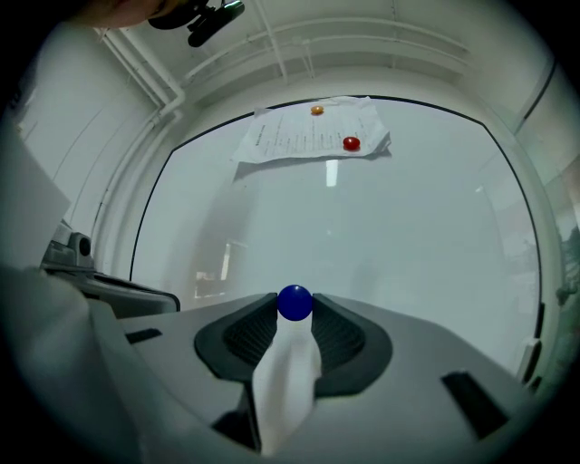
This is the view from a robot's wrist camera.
**Can the camera see the orange magnet right now? Write 1 for yes and 0 for no.**
1

**I want to know how far the spot at pixel <342, 198> is from the camera. No need to be exact.**
approx. 19 cm

**Please tell me the depth of the spot at pixel <290, 241> as seen from the camera. No need to be exact.**
approx. 19 cm

**Give a pixel on a small round blue magnet, and its distance along the optical axis in centimeters.**
<294, 303>, 11 cm

